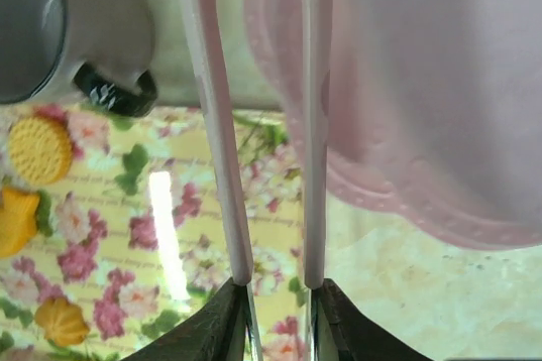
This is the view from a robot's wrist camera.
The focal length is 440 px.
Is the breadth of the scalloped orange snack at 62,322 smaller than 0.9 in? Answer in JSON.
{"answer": false}
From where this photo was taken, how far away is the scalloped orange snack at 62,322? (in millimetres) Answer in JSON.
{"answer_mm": 339}
